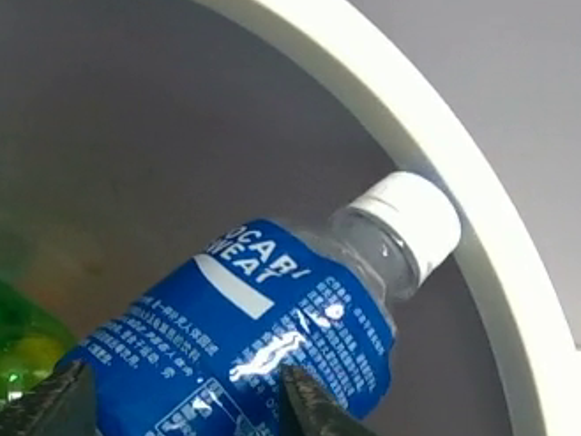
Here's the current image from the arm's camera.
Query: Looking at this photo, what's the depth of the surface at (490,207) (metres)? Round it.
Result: Seen from the camera, the surface at (490,207) lies at a depth of 0.21 m.
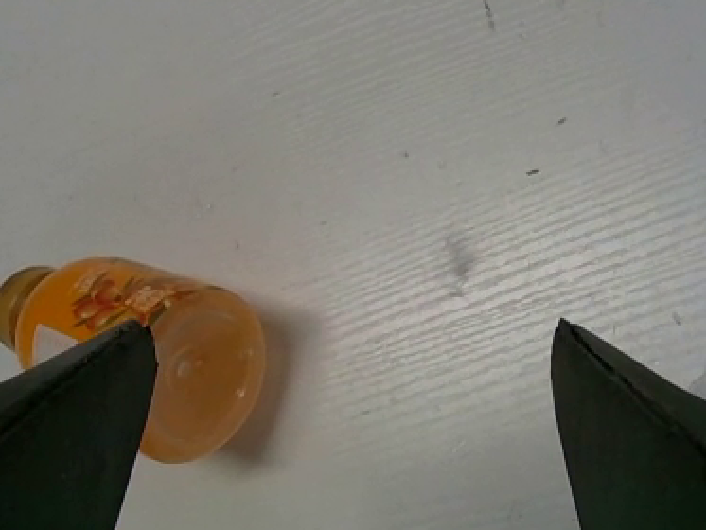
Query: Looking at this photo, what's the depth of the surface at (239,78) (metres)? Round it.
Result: Seen from the camera, the surface at (239,78) lies at a depth of 0.33 m.
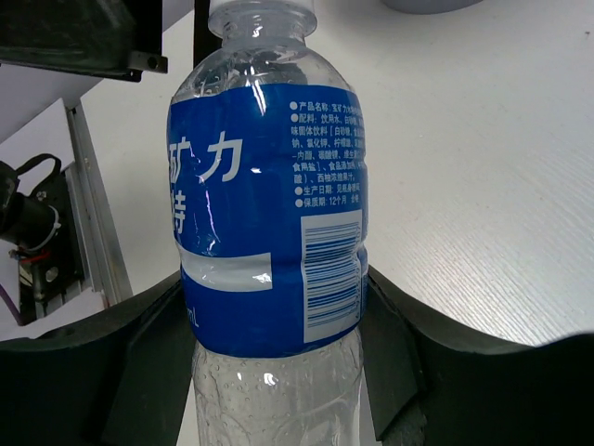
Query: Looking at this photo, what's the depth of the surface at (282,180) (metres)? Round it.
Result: Seen from the camera, the surface at (282,180) lies at a depth of 0.09 m.
